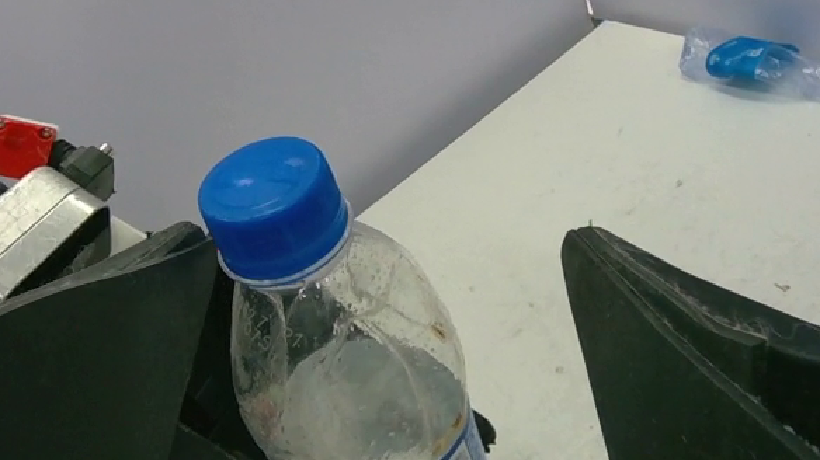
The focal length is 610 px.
Using screen coordinates where y increases downward, is the dy needed to move a cursor from the blue cap at (270, 197) to the bottle at (348, 366) positive or negative?
a) negative
b) positive
b)
If you swept your gaze across the photo from one side edge to the other, which edge, left or right, should you start from to reach the blue cap at (270, 197) as early as possible?
a) left
b) right
a)
